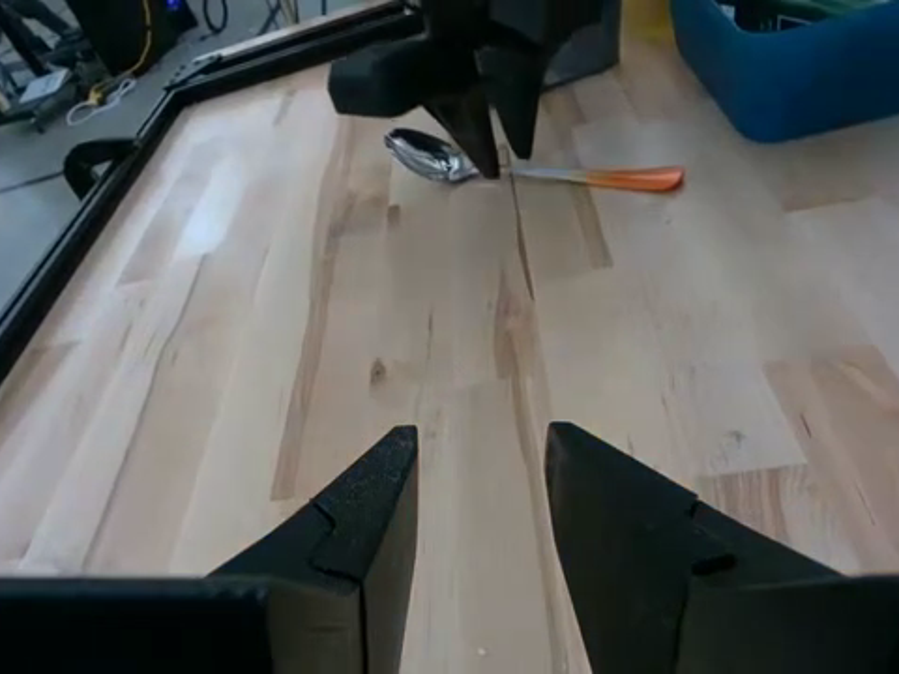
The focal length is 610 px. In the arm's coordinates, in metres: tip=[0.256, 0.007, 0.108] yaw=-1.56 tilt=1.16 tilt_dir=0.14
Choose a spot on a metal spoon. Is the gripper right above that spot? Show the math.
Metal spoon: pixel (431, 158)
Going straight down, the gripper lands at: (572, 671)
Offset right in the image ≈ -0.040 m
Offset up in the image ≈ 0.327 m
Image right, in the arm's axes = (cos(yaw), sin(yaw)) = (cos(-1.56), sin(-1.56)) = (0.011, -1.000)
Image up, in the arm's axes = (-sin(yaw), cos(yaw)) = (1.000, 0.011)
Move = offset right · image right + offset up · image up = -0.040 · (0.011, -1.000) + 0.327 · (1.000, 0.011) = (0.327, 0.044) m
Target = tip + move = (0.256, 0.007) + (0.327, 0.044) = (0.583, 0.051) m
Length of the move = √(0.327² + 0.044²) = 0.330 m
Lined up (within 0.02 m)? 0.330 ≥ 0.02, so no
